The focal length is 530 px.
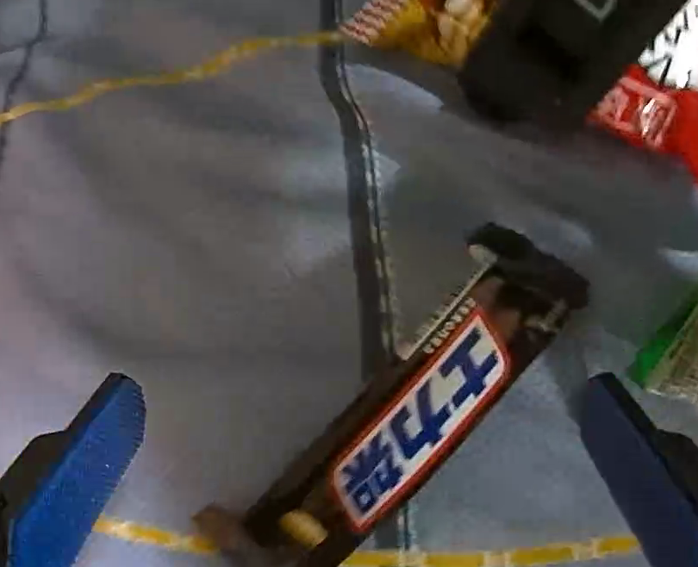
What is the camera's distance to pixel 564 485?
4.31 inches

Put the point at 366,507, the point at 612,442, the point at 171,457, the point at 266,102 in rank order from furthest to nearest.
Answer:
the point at 266,102, the point at 171,457, the point at 366,507, the point at 612,442

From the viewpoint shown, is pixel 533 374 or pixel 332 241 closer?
pixel 533 374

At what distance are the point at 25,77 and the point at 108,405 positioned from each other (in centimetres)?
20.4

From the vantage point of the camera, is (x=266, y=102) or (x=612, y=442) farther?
(x=266, y=102)

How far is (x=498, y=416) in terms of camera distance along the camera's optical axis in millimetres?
119

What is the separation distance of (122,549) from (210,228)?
0.10m

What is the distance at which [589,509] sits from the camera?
0.347ft

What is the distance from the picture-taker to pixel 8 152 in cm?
19.9

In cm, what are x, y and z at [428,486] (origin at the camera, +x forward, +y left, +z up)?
(11.8, -1.8, -4.8)

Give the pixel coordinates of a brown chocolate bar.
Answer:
(407,427)

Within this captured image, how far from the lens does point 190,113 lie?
0.17m

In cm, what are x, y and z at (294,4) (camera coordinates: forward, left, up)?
(17.5, 2.1, 10.2)

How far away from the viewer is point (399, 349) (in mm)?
130

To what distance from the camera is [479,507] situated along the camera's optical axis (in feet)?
0.37

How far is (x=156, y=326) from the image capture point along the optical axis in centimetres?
15.1

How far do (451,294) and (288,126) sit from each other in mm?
75

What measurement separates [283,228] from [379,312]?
3.8 cm
